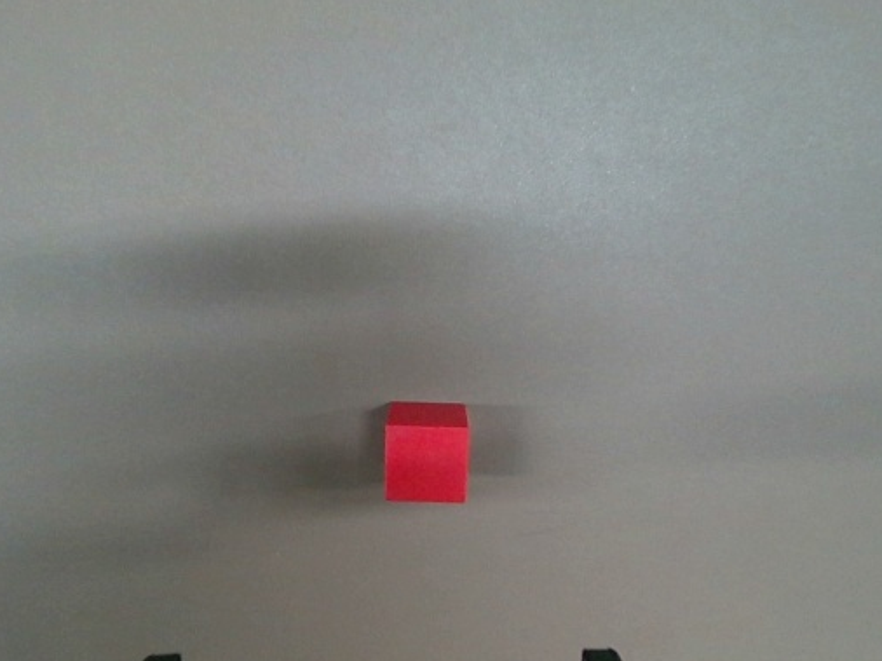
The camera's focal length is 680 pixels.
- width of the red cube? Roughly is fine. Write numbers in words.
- Thirty-five millimetres
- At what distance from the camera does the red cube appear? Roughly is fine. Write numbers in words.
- Two hundred eighty-five millimetres
